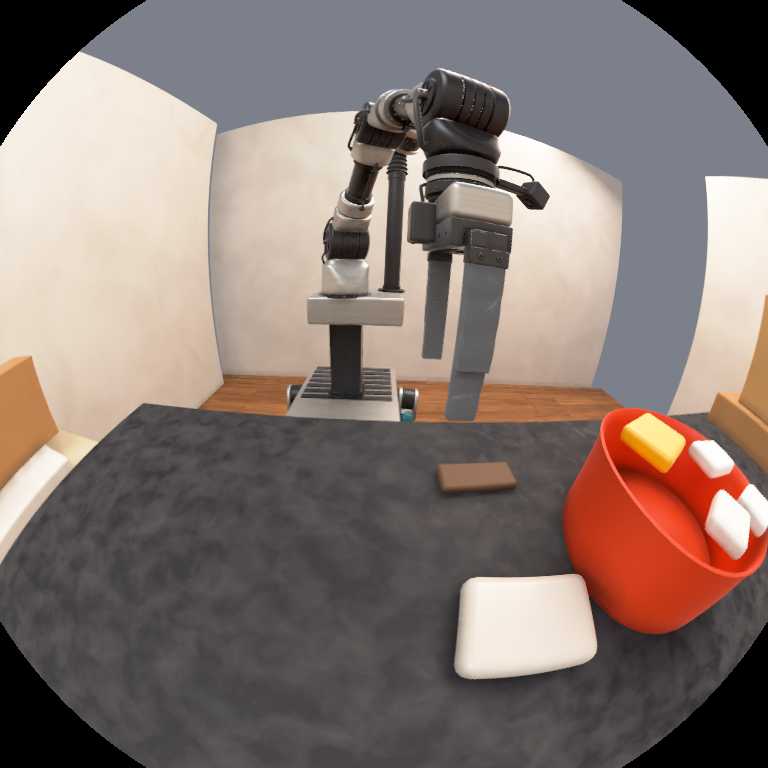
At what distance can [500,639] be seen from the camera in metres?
0.156

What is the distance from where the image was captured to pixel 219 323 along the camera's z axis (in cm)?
218.8

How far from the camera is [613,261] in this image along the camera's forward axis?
6.181 feet

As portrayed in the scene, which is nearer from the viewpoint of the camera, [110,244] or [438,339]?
[438,339]

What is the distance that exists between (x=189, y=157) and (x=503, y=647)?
2595 mm

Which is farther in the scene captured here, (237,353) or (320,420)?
(237,353)

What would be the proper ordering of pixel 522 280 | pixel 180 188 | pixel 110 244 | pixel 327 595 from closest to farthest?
pixel 327 595, pixel 110 244, pixel 180 188, pixel 522 280

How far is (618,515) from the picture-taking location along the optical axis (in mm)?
193

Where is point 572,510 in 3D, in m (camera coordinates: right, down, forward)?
(0.269, 0.181, 0.294)

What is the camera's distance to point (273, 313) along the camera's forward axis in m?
2.171

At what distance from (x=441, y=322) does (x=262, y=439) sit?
384 millimetres

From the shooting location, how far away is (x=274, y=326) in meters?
2.222

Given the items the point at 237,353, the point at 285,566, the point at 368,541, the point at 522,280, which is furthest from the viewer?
the point at 237,353

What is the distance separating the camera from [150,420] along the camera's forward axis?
1.572 feet

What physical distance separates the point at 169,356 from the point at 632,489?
7.445 ft

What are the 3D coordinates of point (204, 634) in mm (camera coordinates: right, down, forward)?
(-189, 263, 152)

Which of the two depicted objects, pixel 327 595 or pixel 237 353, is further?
pixel 237 353

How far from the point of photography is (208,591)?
0.661 feet

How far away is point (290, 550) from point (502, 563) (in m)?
0.265

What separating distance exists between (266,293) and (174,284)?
0.825 metres

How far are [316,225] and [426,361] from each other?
149.0 cm

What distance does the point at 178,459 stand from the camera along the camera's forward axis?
38.9cm

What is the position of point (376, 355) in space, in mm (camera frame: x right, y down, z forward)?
(-65, -247, 2354)
